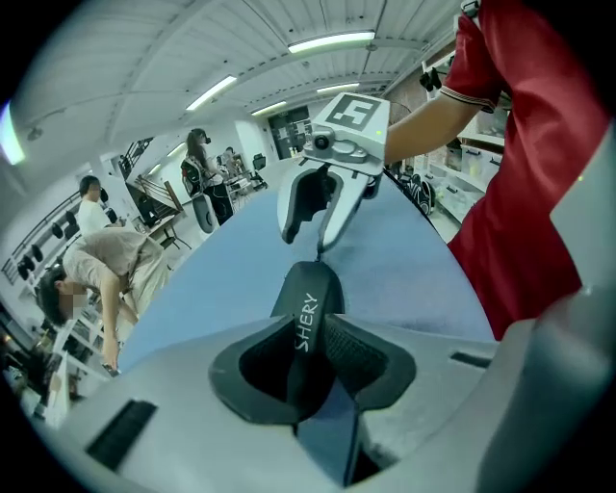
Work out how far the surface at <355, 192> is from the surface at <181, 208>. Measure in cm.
703.2 cm
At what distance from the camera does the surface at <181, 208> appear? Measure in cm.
465.5 cm
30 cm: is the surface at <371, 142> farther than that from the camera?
nope
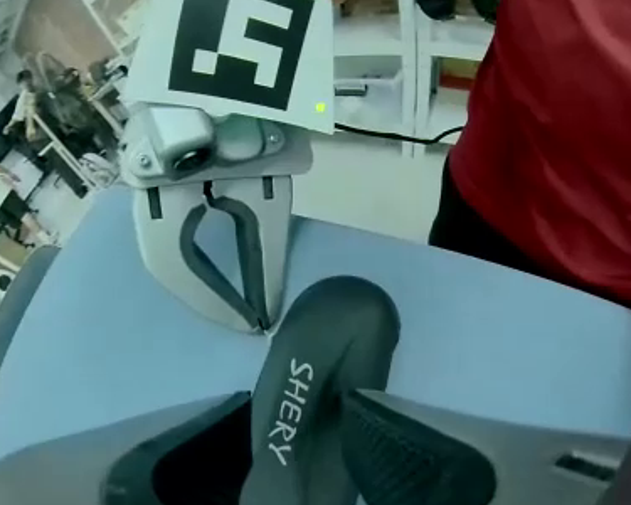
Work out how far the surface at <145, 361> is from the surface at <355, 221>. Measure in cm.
118.3 cm
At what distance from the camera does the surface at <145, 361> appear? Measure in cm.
21.2 cm
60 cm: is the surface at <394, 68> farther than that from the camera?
yep
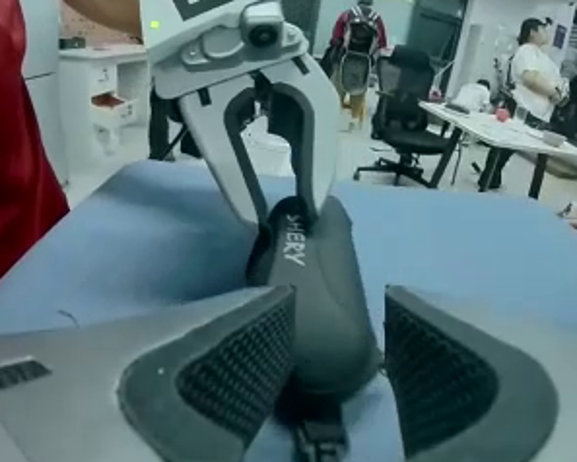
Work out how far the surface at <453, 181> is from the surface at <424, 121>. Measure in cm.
67.7 cm
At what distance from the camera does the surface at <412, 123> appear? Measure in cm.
217.3 cm
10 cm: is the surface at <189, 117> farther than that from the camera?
yep
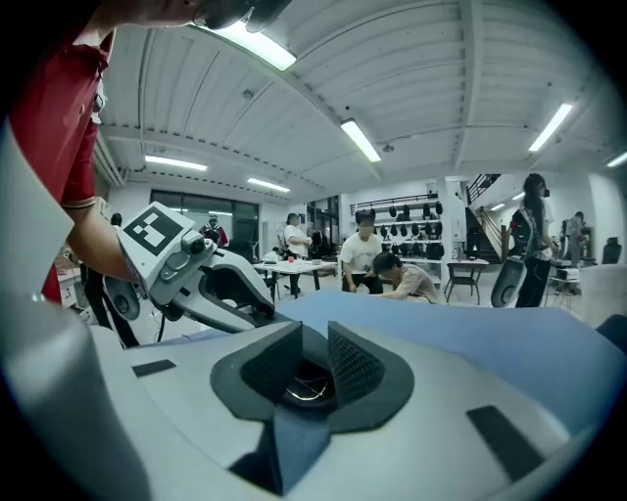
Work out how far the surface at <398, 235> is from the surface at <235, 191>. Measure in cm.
493.6 cm
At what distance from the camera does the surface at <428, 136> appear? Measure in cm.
192.6 cm
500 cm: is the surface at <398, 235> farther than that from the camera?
nope
